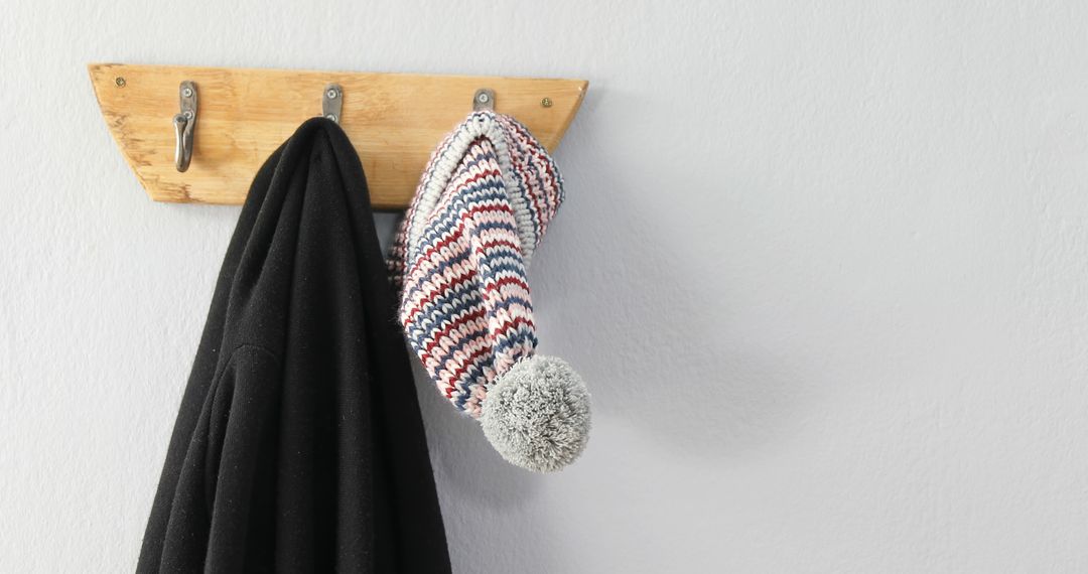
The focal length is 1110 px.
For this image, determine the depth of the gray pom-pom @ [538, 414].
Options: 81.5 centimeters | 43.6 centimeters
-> 81.5 centimeters
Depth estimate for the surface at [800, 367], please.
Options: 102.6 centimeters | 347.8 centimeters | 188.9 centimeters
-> 102.6 centimeters
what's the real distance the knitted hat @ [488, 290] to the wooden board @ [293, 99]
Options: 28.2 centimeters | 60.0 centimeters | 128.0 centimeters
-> 28.2 centimeters
